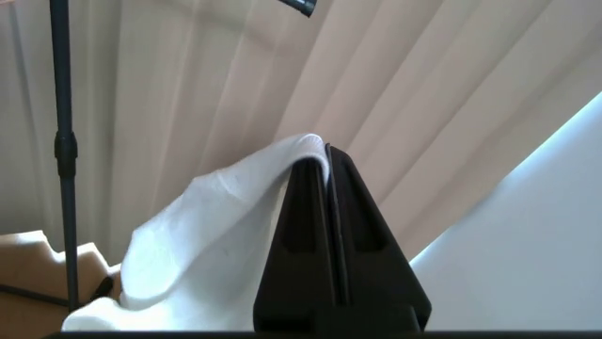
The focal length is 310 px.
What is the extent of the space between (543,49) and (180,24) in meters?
0.76

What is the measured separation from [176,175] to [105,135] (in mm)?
217

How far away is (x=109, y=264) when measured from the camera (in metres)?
1.15

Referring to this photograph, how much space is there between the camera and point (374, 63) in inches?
25.29

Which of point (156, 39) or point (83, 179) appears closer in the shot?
point (156, 39)

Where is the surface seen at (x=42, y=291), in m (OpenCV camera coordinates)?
(-0.896, 0.421, 1.020)

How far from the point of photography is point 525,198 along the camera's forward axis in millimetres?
691

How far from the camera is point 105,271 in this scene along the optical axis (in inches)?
45.21

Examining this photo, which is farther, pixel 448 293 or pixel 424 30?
pixel 448 293

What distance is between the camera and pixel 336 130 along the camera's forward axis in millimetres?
748

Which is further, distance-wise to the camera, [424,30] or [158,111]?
[158,111]

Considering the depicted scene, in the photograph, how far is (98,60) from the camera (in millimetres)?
706

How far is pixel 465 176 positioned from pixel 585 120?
26.2cm

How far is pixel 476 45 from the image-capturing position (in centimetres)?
60.0

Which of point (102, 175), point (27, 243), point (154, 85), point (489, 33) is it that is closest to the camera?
point (489, 33)

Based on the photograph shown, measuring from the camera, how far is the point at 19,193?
954 mm

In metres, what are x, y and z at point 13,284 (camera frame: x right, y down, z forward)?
(-0.980, 0.391, 1.002)

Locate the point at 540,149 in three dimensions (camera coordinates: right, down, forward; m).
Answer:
(0.554, -0.048, 0.692)

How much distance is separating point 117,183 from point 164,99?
323mm

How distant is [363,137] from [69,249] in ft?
2.41

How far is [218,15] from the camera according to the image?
62.7 cm

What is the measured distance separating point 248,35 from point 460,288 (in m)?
0.80

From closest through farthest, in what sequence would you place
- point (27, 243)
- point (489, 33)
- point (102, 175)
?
1. point (489, 33)
2. point (102, 175)
3. point (27, 243)
